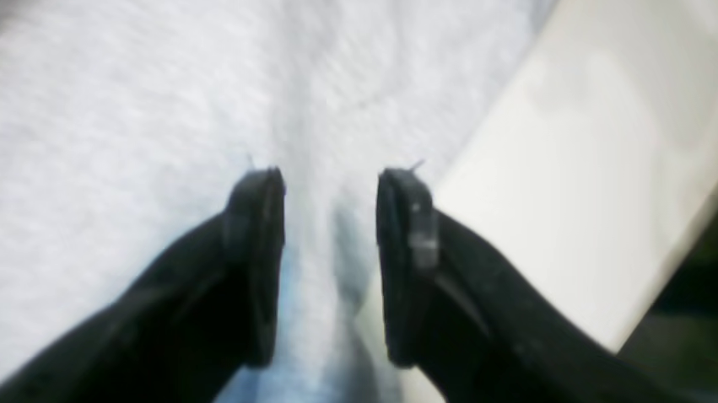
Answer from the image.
Can you tell how far the point at (x=457, y=190) is from the camera (cm)?
18.3 cm

At what distance from the camera does the point at (x=444, y=187) appear (cm)?
18.1 cm

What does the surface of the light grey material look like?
Mottled, with lighter and darker flecks

Between the point at (x=653, y=129) and the spot located at (x=81, y=136), which is nearer the lens?
The spot located at (x=81, y=136)

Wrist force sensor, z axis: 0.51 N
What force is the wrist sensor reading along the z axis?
0.51 N

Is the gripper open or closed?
It is open.

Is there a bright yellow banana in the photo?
No, there is no banana in view.

Which is nearer to us in this shot, the point at (x=423, y=163) or the point at (x=203, y=195)?
The point at (x=203, y=195)

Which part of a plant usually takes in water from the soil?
The roots

